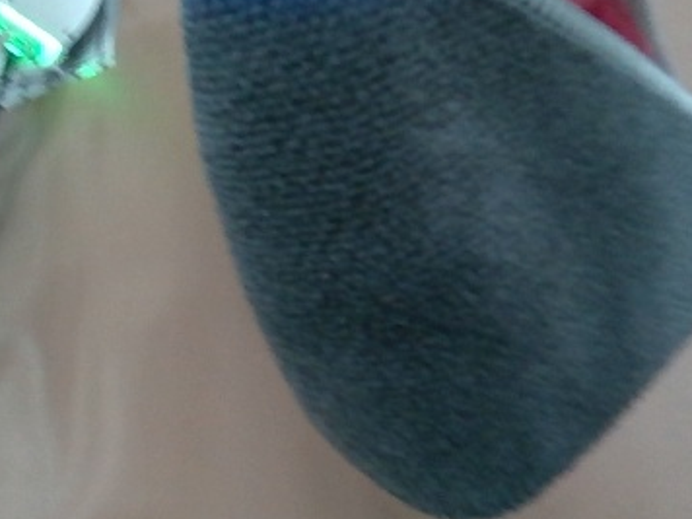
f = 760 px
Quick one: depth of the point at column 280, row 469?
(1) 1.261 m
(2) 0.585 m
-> (2)
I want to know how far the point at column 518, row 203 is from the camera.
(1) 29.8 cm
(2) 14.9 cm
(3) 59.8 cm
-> (2)
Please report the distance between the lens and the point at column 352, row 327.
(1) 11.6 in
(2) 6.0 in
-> (2)
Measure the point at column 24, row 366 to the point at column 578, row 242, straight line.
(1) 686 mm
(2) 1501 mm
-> (1)
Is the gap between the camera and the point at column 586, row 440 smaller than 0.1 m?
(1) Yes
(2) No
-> (2)
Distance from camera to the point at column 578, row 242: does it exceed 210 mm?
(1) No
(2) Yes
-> (1)
